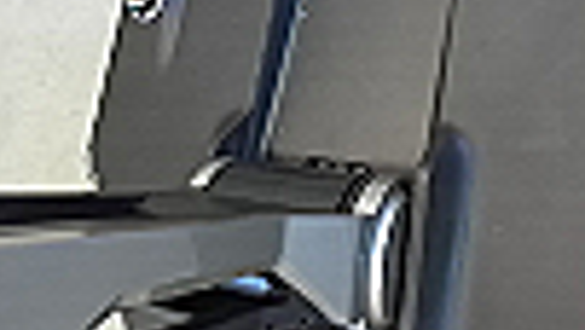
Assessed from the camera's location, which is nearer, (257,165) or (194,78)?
(257,165)

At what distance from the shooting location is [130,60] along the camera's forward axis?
63.3 centimetres

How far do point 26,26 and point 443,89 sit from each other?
1022 millimetres

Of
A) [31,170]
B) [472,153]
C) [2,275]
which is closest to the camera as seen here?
[2,275]

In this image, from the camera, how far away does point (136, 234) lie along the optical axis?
0.205 metres

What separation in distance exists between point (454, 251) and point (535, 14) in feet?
0.658

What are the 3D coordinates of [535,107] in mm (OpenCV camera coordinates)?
(189, -45, 391)

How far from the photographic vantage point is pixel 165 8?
2.003 ft

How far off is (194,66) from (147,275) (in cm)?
40.4

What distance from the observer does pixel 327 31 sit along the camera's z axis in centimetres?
54.8

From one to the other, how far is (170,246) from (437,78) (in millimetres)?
326

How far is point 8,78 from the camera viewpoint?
116.0 cm

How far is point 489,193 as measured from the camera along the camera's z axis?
0.395 metres

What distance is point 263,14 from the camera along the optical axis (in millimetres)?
548

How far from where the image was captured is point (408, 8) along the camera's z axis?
20.05 inches

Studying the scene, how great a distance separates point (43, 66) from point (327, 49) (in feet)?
2.589

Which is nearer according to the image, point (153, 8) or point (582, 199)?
point (582, 199)

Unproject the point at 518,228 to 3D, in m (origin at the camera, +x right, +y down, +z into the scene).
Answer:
(0.169, 0.048, 0.383)

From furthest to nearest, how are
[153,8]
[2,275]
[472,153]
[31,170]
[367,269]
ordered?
[31,170]
[153,8]
[472,153]
[367,269]
[2,275]

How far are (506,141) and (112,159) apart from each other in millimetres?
437

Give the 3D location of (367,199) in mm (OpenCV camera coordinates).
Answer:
(53, 24, 364)

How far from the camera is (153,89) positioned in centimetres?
60.7

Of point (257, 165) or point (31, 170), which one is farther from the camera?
point (31, 170)
